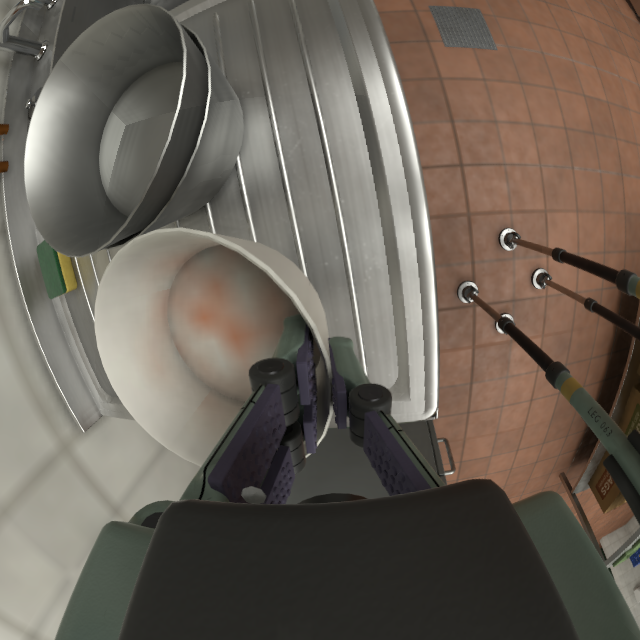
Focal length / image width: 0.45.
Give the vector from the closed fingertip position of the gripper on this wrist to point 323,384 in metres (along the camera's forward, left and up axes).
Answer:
(0.013, -0.001, -0.009)

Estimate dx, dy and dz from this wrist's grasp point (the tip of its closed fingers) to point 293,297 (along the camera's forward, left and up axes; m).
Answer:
(-0.028, 0.010, 0.031)

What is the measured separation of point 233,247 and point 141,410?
0.13 m

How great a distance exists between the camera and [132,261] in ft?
0.40

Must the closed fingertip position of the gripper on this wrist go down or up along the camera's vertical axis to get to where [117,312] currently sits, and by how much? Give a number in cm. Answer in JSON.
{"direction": "up", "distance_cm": 2.8}

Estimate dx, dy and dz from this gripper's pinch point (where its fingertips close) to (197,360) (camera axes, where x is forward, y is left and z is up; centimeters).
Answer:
(6.4, 8.9, -0.6)

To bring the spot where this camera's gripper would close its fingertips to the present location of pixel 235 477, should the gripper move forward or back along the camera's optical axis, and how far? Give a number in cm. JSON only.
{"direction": "back", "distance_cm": 7.7}

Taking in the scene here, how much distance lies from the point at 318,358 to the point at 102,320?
133mm

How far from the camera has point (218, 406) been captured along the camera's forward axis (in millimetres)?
192

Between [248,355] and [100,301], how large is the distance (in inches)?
3.92

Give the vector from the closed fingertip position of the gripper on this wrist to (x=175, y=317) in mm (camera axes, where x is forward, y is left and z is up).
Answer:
(54, 102, 25)

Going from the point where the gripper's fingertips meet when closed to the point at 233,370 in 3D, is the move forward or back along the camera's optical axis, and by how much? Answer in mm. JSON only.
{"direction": "forward", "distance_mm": 61}

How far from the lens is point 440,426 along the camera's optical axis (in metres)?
1.39

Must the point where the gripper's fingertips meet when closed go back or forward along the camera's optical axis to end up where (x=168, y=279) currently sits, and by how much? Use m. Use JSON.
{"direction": "forward", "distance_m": 0.038}

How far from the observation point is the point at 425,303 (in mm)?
271

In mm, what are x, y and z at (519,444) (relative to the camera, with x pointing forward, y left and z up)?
(1369, -1238, -772)

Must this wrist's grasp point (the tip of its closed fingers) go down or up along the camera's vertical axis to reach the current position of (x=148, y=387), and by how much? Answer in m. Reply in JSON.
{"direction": "down", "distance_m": 0.022}

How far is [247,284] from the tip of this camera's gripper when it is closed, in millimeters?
72

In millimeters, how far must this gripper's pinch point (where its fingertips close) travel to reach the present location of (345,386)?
25

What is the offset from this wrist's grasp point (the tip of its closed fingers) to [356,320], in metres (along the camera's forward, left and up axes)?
(0.164, -0.037, 0.023)
